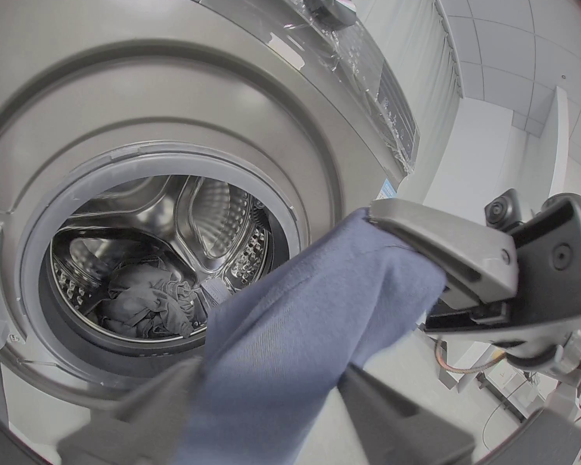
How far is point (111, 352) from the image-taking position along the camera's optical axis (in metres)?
0.184

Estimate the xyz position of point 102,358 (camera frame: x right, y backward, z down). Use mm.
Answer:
(-242, -160, 161)

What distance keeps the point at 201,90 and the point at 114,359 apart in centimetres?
33.5

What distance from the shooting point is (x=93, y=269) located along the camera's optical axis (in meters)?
0.324

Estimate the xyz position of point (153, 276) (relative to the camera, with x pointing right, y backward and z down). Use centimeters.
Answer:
(-29.4, -36.8, 9.2)

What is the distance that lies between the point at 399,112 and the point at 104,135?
0.345 m

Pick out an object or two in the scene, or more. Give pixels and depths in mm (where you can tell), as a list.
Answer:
- drum (146, 300): 303 mm
- blue cloth (293, 347)

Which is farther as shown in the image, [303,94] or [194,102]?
[303,94]

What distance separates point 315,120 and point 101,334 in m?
0.386

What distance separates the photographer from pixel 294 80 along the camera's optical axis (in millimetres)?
152

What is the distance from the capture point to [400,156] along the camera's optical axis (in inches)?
11.71

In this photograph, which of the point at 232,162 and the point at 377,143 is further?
the point at 377,143

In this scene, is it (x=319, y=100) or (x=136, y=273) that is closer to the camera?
(x=319, y=100)

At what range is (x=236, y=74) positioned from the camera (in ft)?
0.427

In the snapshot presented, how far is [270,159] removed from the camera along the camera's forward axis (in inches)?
7.33

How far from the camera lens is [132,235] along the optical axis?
0.370 meters

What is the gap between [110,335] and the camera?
20.3 cm

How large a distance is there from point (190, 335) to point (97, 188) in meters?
0.298
